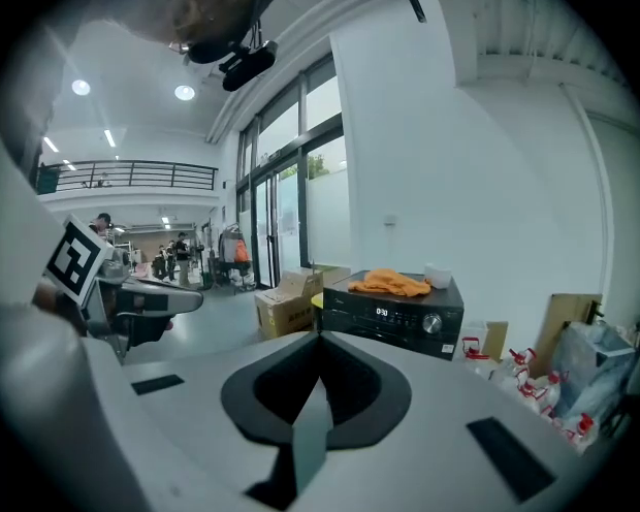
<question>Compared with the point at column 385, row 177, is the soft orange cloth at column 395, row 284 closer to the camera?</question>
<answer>Yes.</answer>
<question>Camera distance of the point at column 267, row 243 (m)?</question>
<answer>2.95 metres.</answer>
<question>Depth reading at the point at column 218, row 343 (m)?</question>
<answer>1.47 metres.</answer>
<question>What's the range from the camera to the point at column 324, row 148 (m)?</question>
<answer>1.95 metres.</answer>
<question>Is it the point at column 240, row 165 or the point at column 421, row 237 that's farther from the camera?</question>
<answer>The point at column 240, row 165.</answer>
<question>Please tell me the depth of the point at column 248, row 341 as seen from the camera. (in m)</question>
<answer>1.56 metres.</answer>
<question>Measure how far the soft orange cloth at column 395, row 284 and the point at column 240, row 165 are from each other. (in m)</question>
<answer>4.90 metres.</answer>
